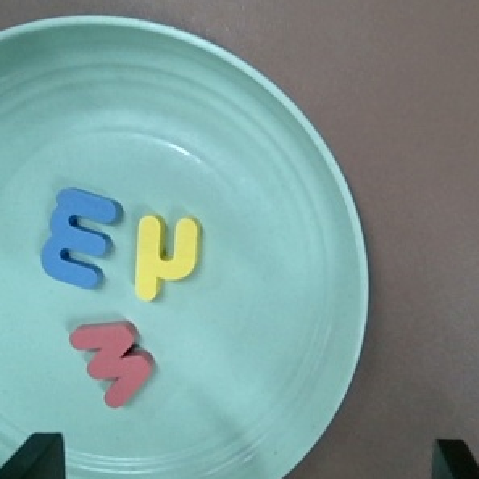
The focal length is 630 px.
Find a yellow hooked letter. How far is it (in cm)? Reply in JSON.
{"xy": [165, 258], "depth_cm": 25.1}
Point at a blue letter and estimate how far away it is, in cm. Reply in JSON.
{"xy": [79, 236], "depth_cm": 24.7}
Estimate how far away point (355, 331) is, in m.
0.235
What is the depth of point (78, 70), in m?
0.239
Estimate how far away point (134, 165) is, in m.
0.251
